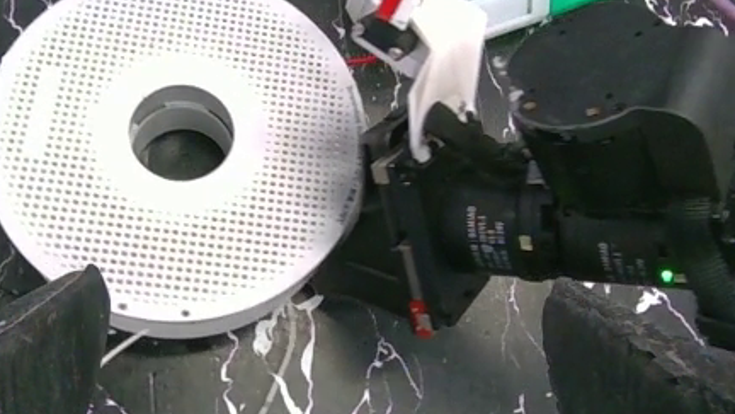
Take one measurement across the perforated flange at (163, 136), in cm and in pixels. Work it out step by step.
True size ~ 19.6 cm
Endpoints: (31, 26), (316, 265)
Size in the image = sqrt((316 - 31)**2 + (265 - 26)**2) = 372 px
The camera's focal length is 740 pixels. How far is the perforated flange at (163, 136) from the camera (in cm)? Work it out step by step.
Distance from the camera = focal length * true size / size in the image = 740 * 19.6 / 372 = 39.0 cm
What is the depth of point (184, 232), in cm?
36.8
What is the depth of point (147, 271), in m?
0.36
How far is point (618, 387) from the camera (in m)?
0.11
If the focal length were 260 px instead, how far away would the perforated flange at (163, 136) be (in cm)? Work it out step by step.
Distance from the camera = focal length * true size / size in the image = 260 * 19.6 / 372 = 13.7 cm
